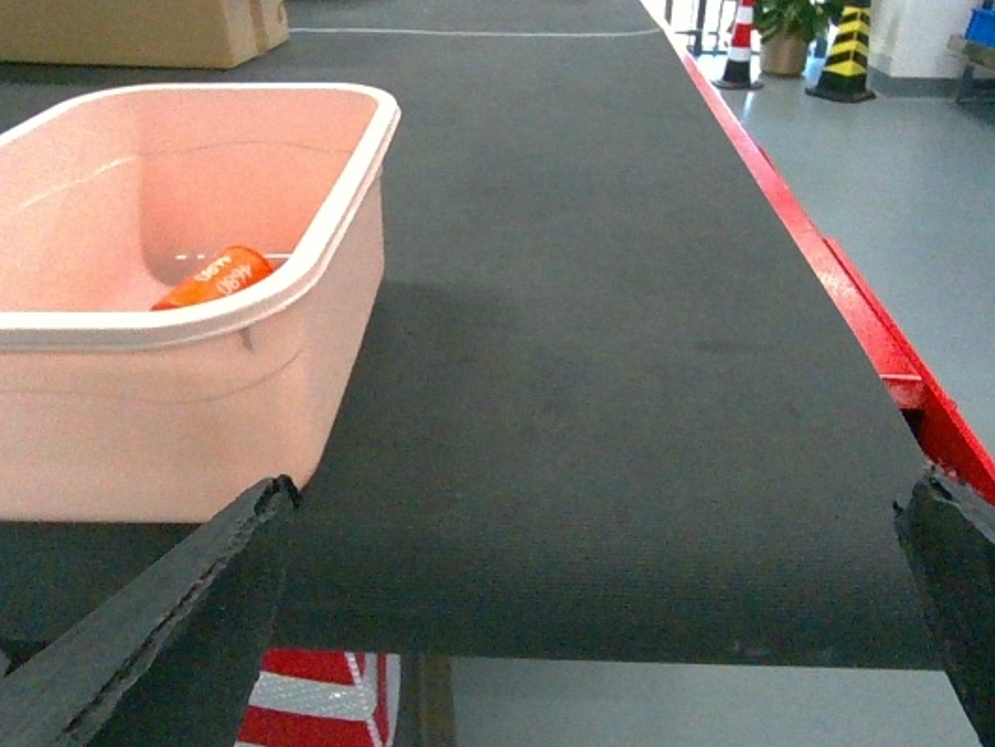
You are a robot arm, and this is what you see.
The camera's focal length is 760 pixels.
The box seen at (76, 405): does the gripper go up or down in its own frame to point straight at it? down
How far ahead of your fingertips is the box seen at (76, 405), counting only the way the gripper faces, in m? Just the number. 0.180
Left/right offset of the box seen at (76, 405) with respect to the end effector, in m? 0.204 to the left
